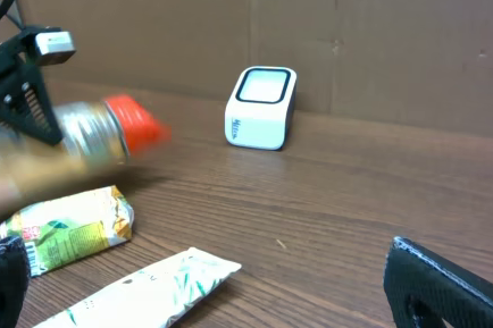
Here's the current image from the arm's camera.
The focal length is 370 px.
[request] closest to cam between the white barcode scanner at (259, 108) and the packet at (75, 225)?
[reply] the packet
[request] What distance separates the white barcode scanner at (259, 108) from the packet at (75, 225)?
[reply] about 29.0 cm
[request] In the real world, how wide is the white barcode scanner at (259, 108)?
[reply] about 9.2 cm
